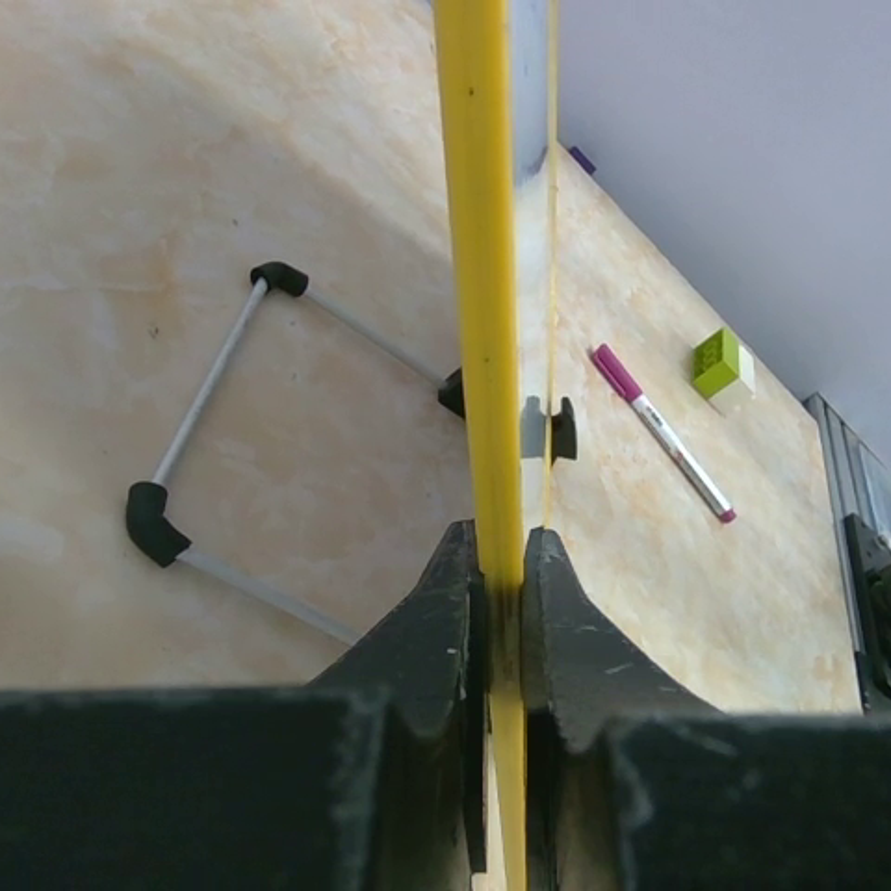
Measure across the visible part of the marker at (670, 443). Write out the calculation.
Real size ≈ 14.2 cm
Edges: (597, 350), (731, 521)
Apparent size = √((731 - 597)² + (521 - 350)²) = 217 px
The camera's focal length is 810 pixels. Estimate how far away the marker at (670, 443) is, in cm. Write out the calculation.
Depth = focal length × real size / apparent size = 810 × 14.2 / 217 = 53.0 cm
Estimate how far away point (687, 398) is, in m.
0.61
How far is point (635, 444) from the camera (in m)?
0.50
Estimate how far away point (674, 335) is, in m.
0.68
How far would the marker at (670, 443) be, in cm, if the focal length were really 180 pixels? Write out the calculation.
Depth = focal length × real size / apparent size = 180 × 14.2 / 217 = 11.8 cm
